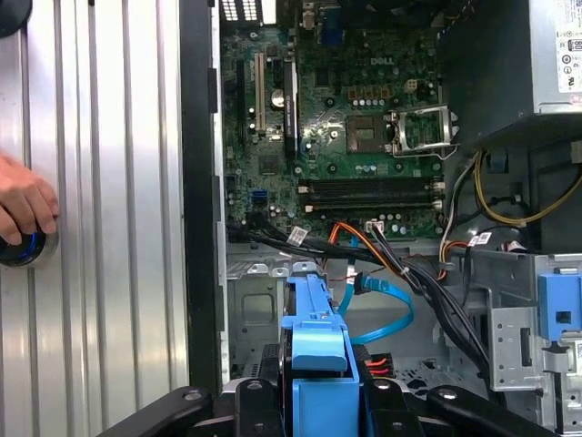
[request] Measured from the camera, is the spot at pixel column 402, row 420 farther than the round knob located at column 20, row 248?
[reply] No
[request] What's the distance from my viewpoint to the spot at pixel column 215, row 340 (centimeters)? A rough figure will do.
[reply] 25 centimeters
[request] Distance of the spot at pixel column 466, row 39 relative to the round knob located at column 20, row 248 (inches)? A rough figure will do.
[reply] 20 inches
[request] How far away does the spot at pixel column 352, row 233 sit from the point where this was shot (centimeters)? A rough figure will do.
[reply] 37 centimeters
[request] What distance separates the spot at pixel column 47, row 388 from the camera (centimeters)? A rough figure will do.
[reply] 41 centimeters
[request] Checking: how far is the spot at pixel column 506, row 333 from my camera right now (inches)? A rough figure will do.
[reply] 10 inches
